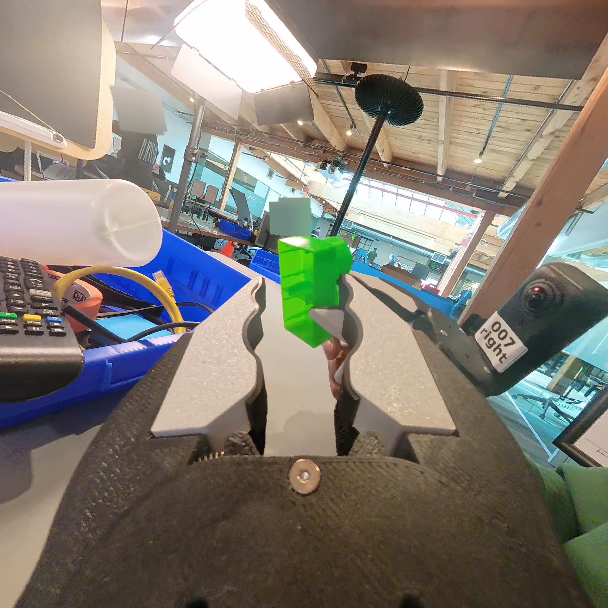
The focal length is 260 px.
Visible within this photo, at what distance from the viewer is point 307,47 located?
49.9cm

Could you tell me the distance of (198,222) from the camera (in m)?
2.560

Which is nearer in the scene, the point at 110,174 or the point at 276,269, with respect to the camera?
the point at 276,269

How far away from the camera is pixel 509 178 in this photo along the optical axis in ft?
14.277

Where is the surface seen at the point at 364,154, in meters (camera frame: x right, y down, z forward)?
(0.363, -0.896, 1.527)

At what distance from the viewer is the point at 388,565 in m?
0.040

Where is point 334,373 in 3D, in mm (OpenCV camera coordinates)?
(27, 63, 229)

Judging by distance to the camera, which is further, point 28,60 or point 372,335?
point 28,60

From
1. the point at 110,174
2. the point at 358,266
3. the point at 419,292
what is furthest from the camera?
the point at 110,174

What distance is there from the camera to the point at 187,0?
2827 mm

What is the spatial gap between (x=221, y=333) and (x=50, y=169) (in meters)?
2.228

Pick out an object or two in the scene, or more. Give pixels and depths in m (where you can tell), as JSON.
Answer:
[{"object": "white plastic bottle", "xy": [75, 224], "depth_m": 0.194}, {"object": "blue bin", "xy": [197, 273], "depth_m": 0.318}, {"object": "grey table", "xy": [296, 378], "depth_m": 0.324}, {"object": "orange tape roll", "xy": [89, 306], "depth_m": 0.225}, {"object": "bright green toy block", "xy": [309, 289], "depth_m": 0.142}, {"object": "yellow cable", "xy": [164, 289]}]

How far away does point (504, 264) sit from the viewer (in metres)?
1.440

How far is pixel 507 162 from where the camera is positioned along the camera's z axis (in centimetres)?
437.6

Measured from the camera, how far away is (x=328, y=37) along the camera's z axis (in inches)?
80.30

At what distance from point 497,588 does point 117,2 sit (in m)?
5.656

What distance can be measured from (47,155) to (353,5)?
2369 mm

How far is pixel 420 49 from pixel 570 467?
99.05 inches
